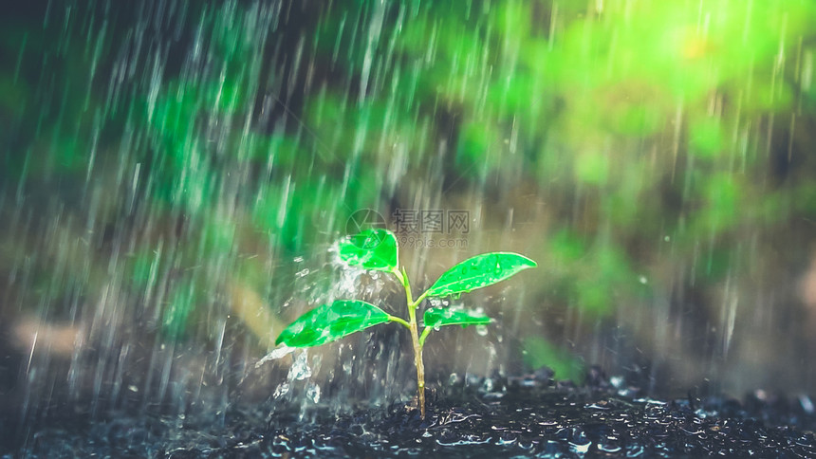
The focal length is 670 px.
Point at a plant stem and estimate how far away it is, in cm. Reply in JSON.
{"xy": [415, 340], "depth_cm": 25.8}
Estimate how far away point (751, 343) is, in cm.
34.3
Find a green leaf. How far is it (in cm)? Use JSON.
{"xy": [331, 322], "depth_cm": 24.4}
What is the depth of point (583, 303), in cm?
35.8
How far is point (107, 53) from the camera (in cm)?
36.7
